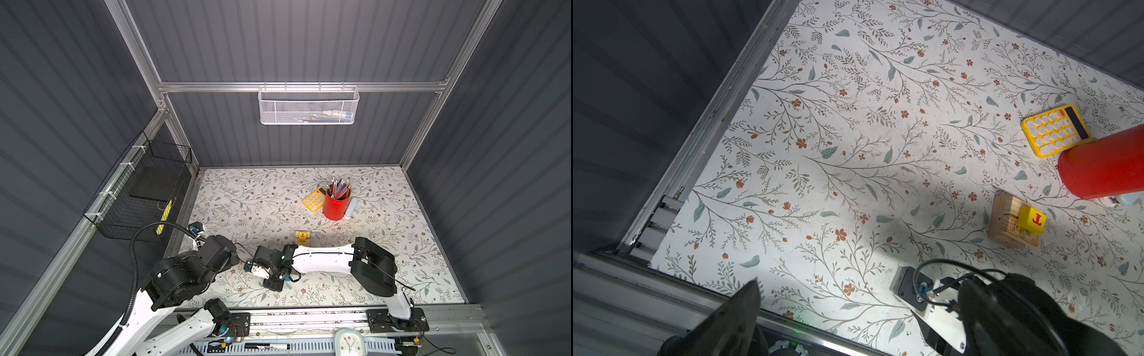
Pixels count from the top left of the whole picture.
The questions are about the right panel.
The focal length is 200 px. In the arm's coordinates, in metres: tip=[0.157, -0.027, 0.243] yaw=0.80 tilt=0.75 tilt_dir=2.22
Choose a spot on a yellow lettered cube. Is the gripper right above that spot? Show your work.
Yellow lettered cube: pixel (1031, 220)
Going straight down, the gripper lands at: (836, 254)
Error right in the image ≈ 0.303 m
Error up in the image ≈ 0.046 m
Image right, in the arm's axes = (cos(yaw), sin(yaw)) = (cos(0.80), sin(0.80)) = (0.697, 0.717)
Image up, in the arm's axes = (-sin(yaw), cos(yaw)) = (-0.717, 0.697)
Move = error right × image right + error up × image up = 0.303 × (0.697, 0.717) + 0.046 × (-0.717, 0.697) = (0.178, 0.249) m
New position = tip + move = (0.157, -0.027) + (0.178, 0.249) = (0.335, 0.222) m
Distance to move = √(0.178² + 0.249²) = 0.306 m
Lined up (within 0.02 m)? 0.306 ≥ 0.02, so no
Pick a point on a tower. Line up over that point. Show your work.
Tower: pixel (1013, 226)
Going straight down, the gripper lands at: (836, 254)
Error right in the image ≈ 0.287 m
Error up in the image ≈ 0.038 m
Image right, in the arm's axes = (cos(yaw), sin(yaw)) = (cos(0.80), sin(0.80)) = (0.697, 0.717)
Image up, in the arm's axes = (-sin(yaw), cos(yaw)) = (-0.717, 0.697)
Move = error right × image right + error up × image up = 0.287 × (0.697, 0.717) + 0.038 × (-0.717, 0.697) = (0.173, 0.232) m
New position = tip + move = (0.157, -0.027) + (0.173, 0.232) = (0.330, 0.205) m
Distance to move = √(0.173² + 0.232²) = 0.289 m
Lined up to begin with (within 0.02 m)? 0.289 ≥ 0.02, so no
